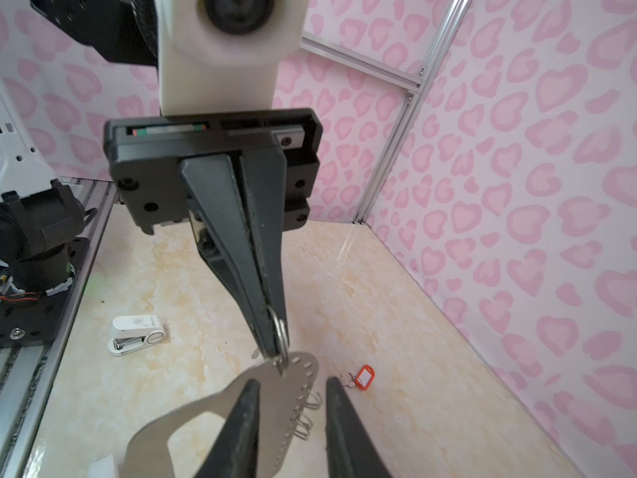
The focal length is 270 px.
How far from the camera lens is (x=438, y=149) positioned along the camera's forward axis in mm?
736

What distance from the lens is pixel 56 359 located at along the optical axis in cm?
29.6

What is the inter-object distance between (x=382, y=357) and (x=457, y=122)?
56.0 cm

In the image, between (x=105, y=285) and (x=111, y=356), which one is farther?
(x=105, y=285)

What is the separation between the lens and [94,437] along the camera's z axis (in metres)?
0.260

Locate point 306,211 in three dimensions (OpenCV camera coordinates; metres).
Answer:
(-0.009, -0.016, 0.169)

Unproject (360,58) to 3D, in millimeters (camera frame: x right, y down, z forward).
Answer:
(95, -402, 651)

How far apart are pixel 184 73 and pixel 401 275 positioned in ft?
2.292

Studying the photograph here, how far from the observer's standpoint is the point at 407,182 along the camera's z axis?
812mm

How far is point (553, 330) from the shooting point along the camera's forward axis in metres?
0.521

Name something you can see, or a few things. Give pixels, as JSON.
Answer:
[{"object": "keyring", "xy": [365, 378]}]

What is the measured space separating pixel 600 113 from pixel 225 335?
70.1 centimetres

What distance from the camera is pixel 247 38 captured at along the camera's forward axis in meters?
0.080

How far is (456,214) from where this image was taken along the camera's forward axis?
0.686 metres

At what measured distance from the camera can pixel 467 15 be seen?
0.695m

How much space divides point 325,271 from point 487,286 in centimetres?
34.8

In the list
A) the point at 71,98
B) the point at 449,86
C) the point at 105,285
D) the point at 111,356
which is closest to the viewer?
the point at 111,356

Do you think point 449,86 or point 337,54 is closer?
point 337,54
